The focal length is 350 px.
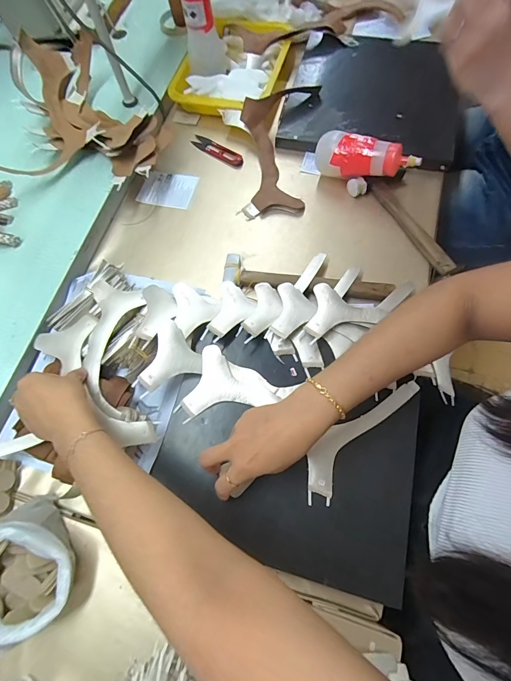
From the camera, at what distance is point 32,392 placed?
369 mm

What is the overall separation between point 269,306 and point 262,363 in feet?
0.270

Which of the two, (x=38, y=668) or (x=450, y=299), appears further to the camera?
(x=38, y=668)

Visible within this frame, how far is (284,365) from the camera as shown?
0.466m

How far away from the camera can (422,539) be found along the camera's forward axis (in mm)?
397

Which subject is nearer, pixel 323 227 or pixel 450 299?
pixel 450 299

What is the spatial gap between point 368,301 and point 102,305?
1.268 feet

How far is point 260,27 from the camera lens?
27.61 inches

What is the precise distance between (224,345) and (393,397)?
238mm

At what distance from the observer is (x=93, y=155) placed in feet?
1.948

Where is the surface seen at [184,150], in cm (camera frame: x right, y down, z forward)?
(-13.2, -35.4, 65.0)

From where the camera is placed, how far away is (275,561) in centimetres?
38.5

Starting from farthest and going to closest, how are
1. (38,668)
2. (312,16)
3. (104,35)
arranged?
(312,16) → (104,35) → (38,668)

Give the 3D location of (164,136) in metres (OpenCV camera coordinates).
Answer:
(-0.151, -0.340, 0.580)

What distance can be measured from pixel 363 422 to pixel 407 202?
0.368 metres

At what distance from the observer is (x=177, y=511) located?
0.292 metres

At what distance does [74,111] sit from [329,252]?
53.7 cm

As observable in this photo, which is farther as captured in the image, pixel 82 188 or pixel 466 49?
pixel 82 188

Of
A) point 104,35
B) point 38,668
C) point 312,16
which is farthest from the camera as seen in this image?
point 312,16

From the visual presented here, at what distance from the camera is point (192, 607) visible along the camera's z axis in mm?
228

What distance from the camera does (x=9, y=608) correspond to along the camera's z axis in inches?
14.87

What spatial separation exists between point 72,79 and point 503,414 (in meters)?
0.851

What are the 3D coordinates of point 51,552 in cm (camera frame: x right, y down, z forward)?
(-22.2, 23.1, 37.8)
